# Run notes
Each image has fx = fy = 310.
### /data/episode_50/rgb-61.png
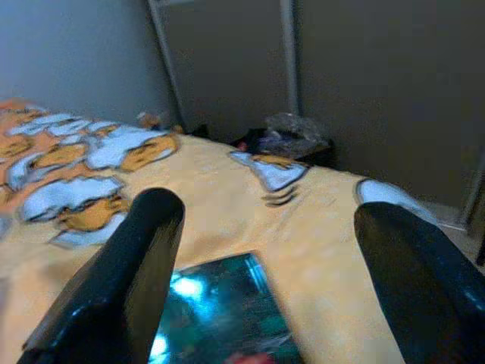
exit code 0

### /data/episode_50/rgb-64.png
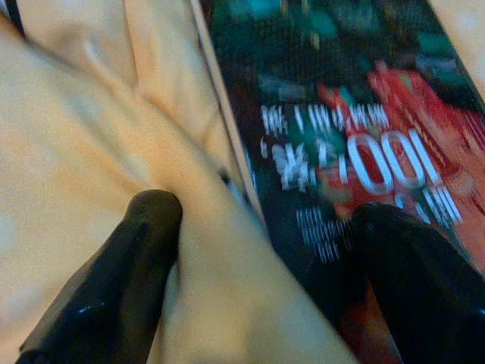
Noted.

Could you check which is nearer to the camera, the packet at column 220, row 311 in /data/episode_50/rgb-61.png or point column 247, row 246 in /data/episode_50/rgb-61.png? The packet at column 220, row 311 in /data/episode_50/rgb-61.png.
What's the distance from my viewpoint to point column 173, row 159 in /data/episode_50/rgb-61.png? 0.499 m.
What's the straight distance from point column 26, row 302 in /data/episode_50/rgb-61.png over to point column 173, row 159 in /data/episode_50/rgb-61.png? 0.293 m.
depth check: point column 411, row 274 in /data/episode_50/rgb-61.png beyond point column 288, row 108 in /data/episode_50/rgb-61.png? No.
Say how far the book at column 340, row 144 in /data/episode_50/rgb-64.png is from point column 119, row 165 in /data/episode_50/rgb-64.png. 0.080 m.
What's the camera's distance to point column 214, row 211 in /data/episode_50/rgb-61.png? 0.375 m.
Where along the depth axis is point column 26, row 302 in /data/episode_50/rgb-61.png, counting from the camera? 0.244 m.
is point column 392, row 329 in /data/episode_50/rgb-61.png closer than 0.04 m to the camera No.
